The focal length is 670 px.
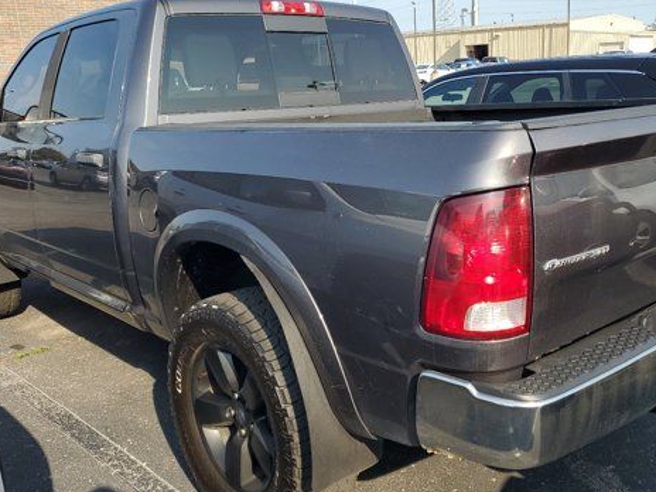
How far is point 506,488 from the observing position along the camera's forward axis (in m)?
2.77

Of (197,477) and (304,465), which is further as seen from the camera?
(197,477)

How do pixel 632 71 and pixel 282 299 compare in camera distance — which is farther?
pixel 632 71

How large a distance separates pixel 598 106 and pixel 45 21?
90.5 feet

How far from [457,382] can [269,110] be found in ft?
6.44

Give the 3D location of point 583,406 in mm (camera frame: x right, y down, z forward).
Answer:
(693, 435, 1793)

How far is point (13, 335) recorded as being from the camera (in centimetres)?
488

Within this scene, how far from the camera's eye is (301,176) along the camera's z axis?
2133 mm

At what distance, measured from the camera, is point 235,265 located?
2951 millimetres

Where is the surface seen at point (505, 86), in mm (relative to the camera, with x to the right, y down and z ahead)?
(1862, -1670, 6840)

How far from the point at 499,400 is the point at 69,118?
2.75 m

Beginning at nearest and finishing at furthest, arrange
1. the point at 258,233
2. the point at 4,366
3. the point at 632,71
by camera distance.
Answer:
1. the point at 258,233
2. the point at 4,366
3. the point at 632,71

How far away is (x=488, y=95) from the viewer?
23.1 feet

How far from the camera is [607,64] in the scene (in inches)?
239

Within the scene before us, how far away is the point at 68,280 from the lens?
3.73 meters

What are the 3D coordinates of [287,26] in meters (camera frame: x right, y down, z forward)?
(-0.21, -1.16, 3.48)

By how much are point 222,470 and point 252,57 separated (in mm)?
1939

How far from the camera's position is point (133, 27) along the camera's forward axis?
10.1 feet

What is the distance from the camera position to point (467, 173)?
1.69 meters

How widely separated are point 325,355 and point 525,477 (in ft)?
4.17

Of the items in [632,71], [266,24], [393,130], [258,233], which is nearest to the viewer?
[393,130]

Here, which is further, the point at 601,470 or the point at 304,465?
the point at 601,470

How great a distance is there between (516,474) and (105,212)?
217 cm
